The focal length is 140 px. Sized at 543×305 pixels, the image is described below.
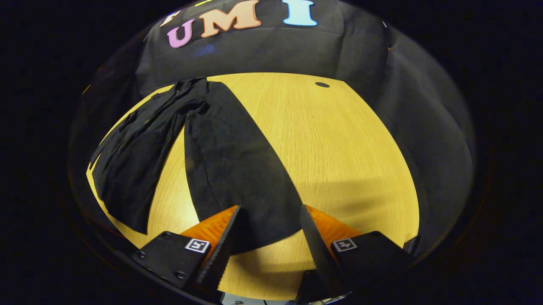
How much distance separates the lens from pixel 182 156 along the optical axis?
0.192 meters

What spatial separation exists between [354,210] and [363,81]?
0.742 metres

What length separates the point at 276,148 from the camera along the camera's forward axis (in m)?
0.200

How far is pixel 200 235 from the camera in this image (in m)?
0.080

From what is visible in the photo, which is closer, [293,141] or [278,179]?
[278,179]

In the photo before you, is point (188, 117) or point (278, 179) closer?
point (278, 179)

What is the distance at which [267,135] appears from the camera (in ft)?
0.711

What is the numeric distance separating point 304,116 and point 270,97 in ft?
0.390

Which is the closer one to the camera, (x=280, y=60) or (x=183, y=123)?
(x=183, y=123)

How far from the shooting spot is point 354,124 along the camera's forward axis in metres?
0.246

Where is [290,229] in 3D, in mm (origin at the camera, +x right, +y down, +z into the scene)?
(24, 78, 134)

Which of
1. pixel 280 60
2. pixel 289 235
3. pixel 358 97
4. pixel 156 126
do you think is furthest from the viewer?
pixel 280 60

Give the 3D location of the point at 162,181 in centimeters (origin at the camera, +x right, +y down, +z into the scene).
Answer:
(-16.0, 2.8, 16.3)

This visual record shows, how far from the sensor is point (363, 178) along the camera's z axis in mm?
170

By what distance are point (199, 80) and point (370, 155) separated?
591 mm

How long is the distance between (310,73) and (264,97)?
18.04 inches

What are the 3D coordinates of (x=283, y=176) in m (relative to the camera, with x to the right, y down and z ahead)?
(0.018, 0.016, 0.172)

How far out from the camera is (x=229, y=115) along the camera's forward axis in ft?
0.832

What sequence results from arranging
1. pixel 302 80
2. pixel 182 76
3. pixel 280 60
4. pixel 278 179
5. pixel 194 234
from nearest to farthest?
1. pixel 194 234
2. pixel 278 179
3. pixel 302 80
4. pixel 280 60
5. pixel 182 76

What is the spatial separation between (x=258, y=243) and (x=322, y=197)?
0.096 metres

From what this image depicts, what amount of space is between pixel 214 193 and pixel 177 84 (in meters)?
0.608

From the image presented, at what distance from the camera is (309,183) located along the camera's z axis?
0.547 feet

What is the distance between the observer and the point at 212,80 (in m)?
0.455
